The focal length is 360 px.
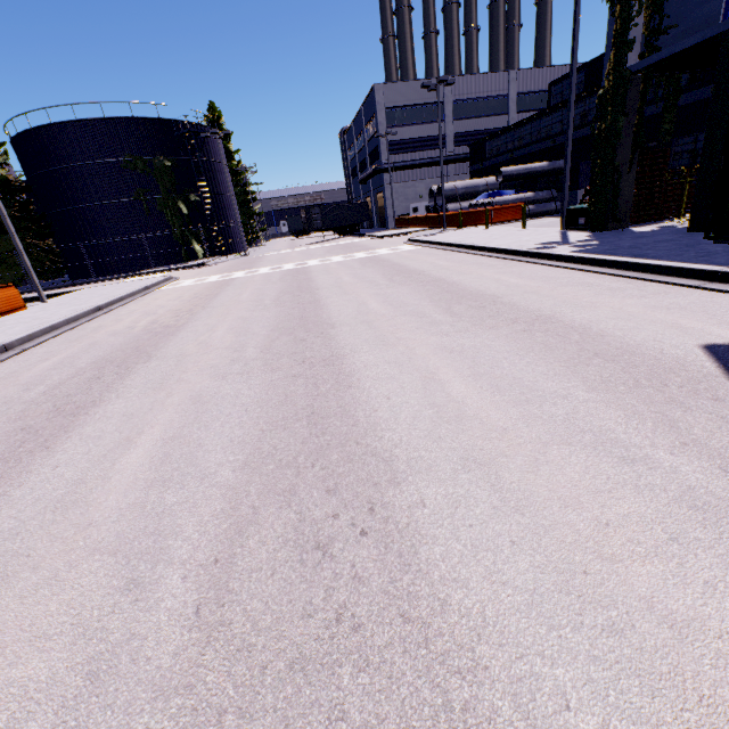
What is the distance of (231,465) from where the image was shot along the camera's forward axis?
3.57 meters

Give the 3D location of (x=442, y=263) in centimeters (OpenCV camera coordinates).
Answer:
(298, -385, 1391)

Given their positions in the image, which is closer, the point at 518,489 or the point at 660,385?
the point at 518,489

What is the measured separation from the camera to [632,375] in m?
4.14

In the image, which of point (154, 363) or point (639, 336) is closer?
point (639, 336)

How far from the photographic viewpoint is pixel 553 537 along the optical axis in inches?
92.8

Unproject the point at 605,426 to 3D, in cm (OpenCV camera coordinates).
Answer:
(221, 57, 334)

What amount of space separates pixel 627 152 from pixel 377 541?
16.8m

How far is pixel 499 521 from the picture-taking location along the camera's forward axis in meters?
2.53

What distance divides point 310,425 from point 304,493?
1.10 metres

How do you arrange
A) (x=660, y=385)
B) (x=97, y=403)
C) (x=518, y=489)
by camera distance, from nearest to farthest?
(x=518, y=489), (x=660, y=385), (x=97, y=403)

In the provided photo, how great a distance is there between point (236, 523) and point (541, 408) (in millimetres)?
3078

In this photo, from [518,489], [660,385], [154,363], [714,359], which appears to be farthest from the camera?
[154,363]

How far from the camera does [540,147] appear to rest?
3033 cm

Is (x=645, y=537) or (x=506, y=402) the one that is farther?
(x=506, y=402)

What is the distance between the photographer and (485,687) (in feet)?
5.51

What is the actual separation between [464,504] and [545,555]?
0.61 m

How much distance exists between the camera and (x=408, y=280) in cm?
1154

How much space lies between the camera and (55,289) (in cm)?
2859

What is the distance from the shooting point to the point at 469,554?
7.63 ft

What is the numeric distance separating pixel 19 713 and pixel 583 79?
134 ft

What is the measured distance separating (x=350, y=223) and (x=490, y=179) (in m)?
17.5

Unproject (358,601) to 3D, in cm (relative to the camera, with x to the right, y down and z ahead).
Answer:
(-4, 139, 213)
